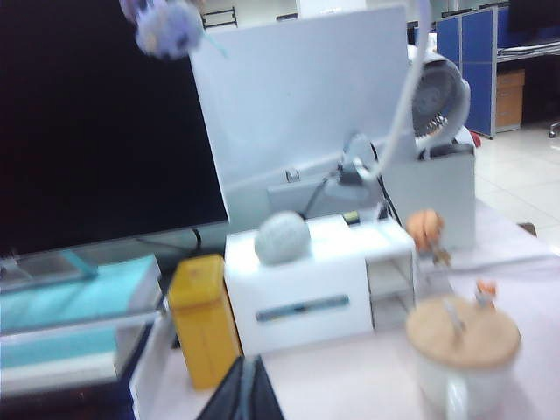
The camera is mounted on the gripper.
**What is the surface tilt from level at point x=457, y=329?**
2°

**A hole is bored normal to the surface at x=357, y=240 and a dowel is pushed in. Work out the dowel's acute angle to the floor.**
89°

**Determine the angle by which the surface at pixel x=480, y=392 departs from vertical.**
9°

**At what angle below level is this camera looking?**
21°

